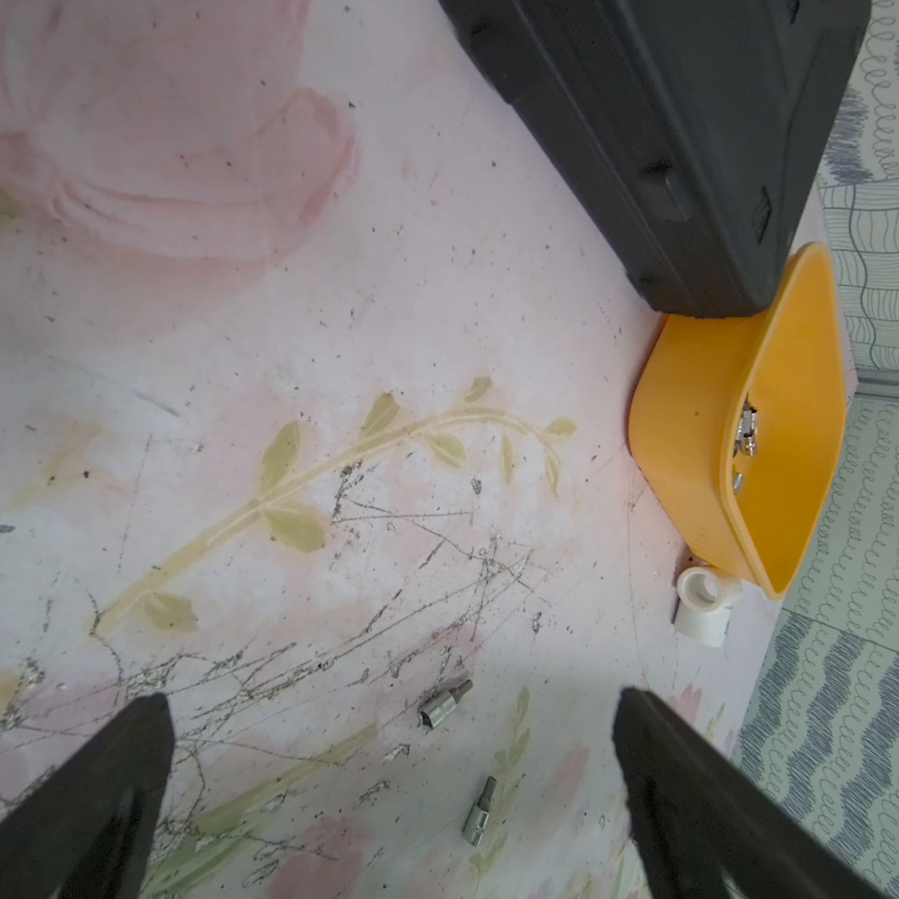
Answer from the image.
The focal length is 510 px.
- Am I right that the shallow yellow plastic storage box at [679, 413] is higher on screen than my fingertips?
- Yes.
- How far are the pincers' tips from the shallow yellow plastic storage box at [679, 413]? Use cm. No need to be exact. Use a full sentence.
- The shallow yellow plastic storage box at [679, 413] is located 26 cm from the end effector's fingertips.
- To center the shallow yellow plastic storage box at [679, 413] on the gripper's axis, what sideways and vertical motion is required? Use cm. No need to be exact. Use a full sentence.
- To line the gripper up with the shallow yellow plastic storage box at [679, 413] in its own frame, it should move 16 cm right and 3 cm down.
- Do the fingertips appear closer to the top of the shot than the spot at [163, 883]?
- Yes.
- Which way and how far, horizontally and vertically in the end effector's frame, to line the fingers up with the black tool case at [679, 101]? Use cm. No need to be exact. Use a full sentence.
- To line the gripper up with the black tool case at [679, 101] in its own frame, it should move 10 cm right and 11 cm up.
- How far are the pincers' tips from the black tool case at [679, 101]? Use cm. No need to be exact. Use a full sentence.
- The black tool case at [679, 101] is located 21 cm from the end effector's fingertips.
